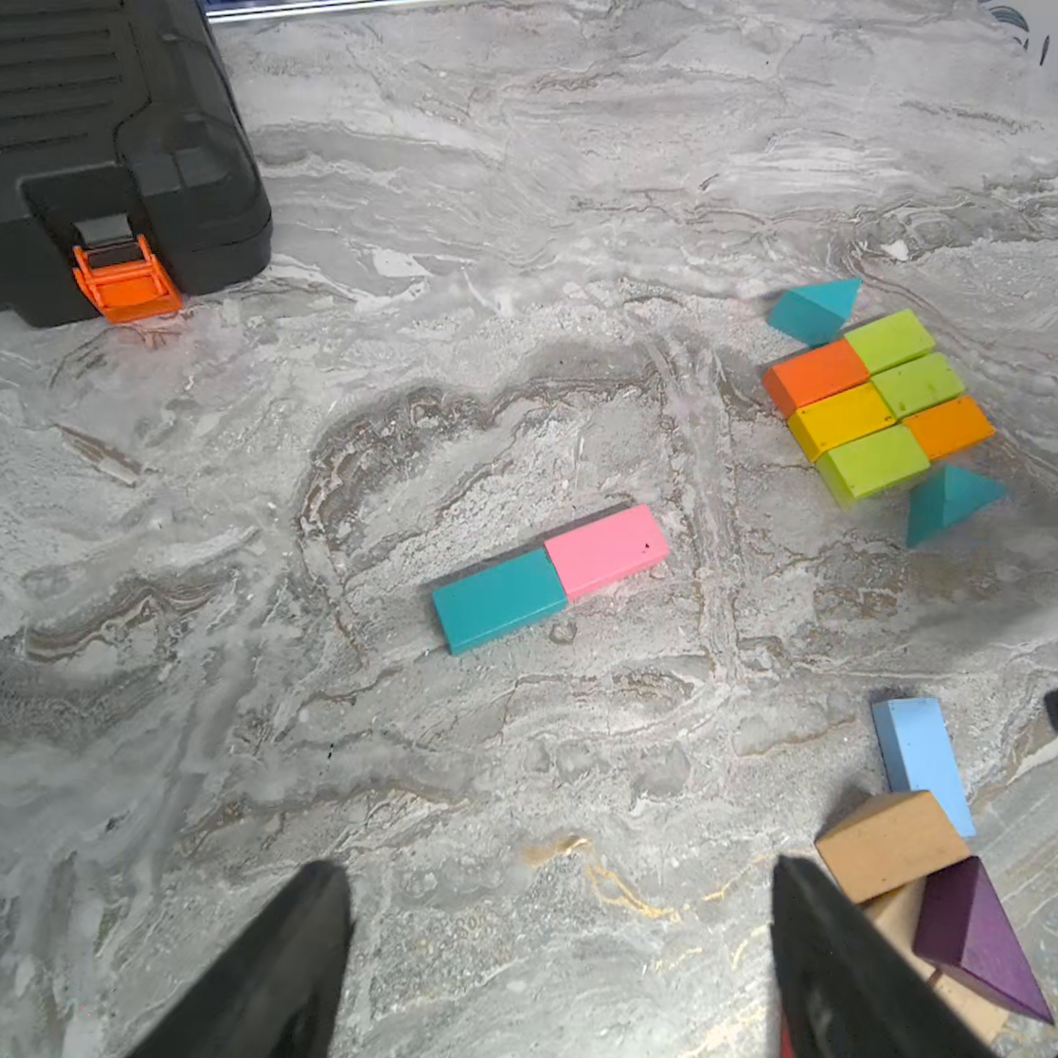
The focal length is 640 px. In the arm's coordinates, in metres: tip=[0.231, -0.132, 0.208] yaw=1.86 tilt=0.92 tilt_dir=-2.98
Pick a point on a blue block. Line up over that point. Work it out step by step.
Blue block: pixel (908, 720)
Where the gripper would land: (486, 873)
Error right in the image ≈ 0.204 m
Error up in the image ≈ 0.061 m
Image right, in the arm's axes = (cos(yaw), sin(yaw)) = (cos(1.86), sin(1.86)) = (-0.285, 0.958)
Image up, in the arm's axes = (-sin(yaw), cos(yaw)) = (-0.958, -0.285)
Move = error right × image right + error up × image up = 0.204 × (-0.285, 0.958) + 0.061 × (-0.958, -0.285) = (-0.117, 0.178) m
New position = tip + move = (0.231, -0.132) + (-0.117, 0.178) = (0.114, 0.046) m
Length of the move = √((-0.117)² + 0.178²) = 0.213 m
Lined up already (within 0.02 m)? 0.213 ≥ 0.02, so no
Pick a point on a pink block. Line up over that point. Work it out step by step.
Pink block: pixel (599, 554)
Where the gripper would land: (486, 873)
Error right in the image ≈ 0.049 m
Error up in the image ≈ 0.134 m
Image right, in the arm's axes = (cos(yaw), sin(yaw)) = (cos(1.86), sin(1.86)) = (-0.285, 0.958)
Image up, in the arm's axes = (-sin(yaw), cos(yaw)) = (-0.958, -0.285)
Move = error right × image right + error up × image up = 0.049 × (-0.285, 0.958) + 0.134 × (-0.958, -0.285) = (-0.142, 0.009) m
New position = tip + move = (0.231, -0.132) + (-0.142, 0.009) = (0.089, -0.123) m
Length of the move = √((-0.142)² + 0.009²) = 0.142 m
Lined up already (within 0.02 m)? 0.142 ≥ 0.02, so no
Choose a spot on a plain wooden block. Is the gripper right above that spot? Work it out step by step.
Plain wooden block: pixel (895, 838)
Where the gripper would land: (486, 873)
Error right in the image ≈ 0.179 m
Error up in the image ≈ 0.012 m
Image right, in the arm's axes = (cos(yaw), sin(yaw)) = (cos(1.86), sin(1.86)) = (-0.285, 0.958)
Image up, in the arm's axes = (-sin(yaw), cos(yaw)) = (-0.958, -0.285)
Move = error right × image right + error up × image up = 0.179 × (-0.285, 0.958) + 0.012 × (-0.958, -0.285) = (-0.063, 0.168) m
New position = tip + move = (0.231, -0.132) + (-0.063, 0.168) = (0.168, 0.036) m
Length of the move = √((-0.063)² + 0.168²) = 0.179 m
Lined up (within 0.02 m)? 0.179 ≥ 0.02, so no
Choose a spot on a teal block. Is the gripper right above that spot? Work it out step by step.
Teal block: pixel (952, 494)
Where the gripper would land: (486, 873)
Error right in the image ≈ 0.247 m
Error up in the image ≈ 0.174 m
Image right, in the arm's axes = (cos(yaw), sin(yaw)) = (cos(1.86), sin(1.86)) = (-0.285, 0.958)
Image up, in the arm's axes = (-sin(yaw), cos(yaw)) = (-0.958, -0.285)
Move = error right × image right + error up × image up = 0.247 × (-0.285, 0.958) + 0.174 × (-0.958, -0.285) = (-0.237, 0.187) m
New position = tip + move = (0.231, -0.132) + (-0.237, 0.187) = (-0.006, 0.055) m
Length of the move = √((-0.237)² + 0.187²) = 0.302 m
Lined up (within 0.02 m)? 0.302 ≥ 0.02, so no
